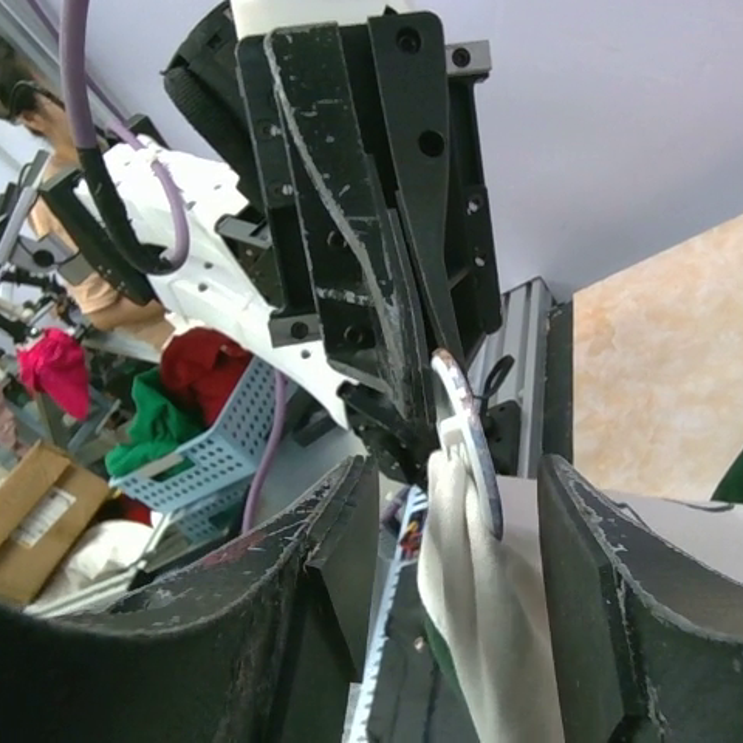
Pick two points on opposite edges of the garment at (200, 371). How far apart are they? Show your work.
True span ≈ 10.1 cm
Endpoints: (164, 349), (233, 391)
Span in the image = √((233 − 164)² + (391 − 349)²) = 81 px
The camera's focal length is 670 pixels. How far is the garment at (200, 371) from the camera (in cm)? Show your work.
Depth = focal length × true span / span in the image = 670 × 10.1 / 81 = 83.5 cm
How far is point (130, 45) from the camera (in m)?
0.666
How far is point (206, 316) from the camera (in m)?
0.498
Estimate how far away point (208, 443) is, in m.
0.780
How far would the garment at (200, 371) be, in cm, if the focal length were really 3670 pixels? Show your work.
Depth = focal length × true span / span in the image = 3670 × 10.1 / 81 = 457.6 cm
